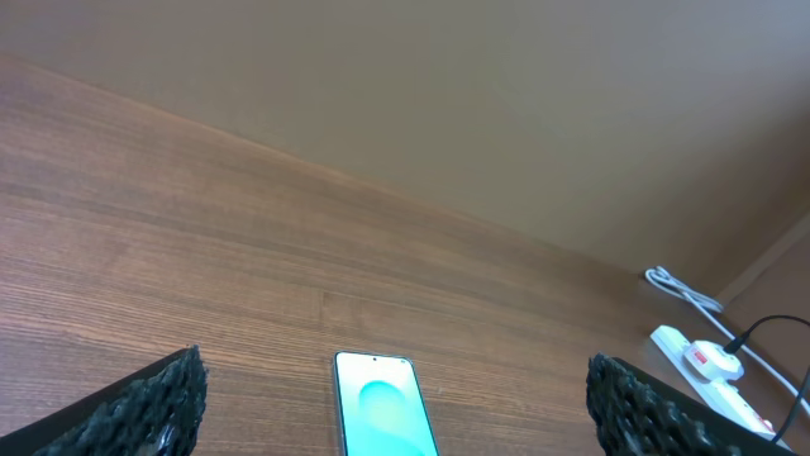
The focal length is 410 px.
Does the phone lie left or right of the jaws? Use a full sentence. To line up with the phone, the gripper must shift left.
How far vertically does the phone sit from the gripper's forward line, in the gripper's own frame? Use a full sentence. In tool coordinates, the vertical delta from the gripper's pointing axis to the phone is 17.9 centimeters down.
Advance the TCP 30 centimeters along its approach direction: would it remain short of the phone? no
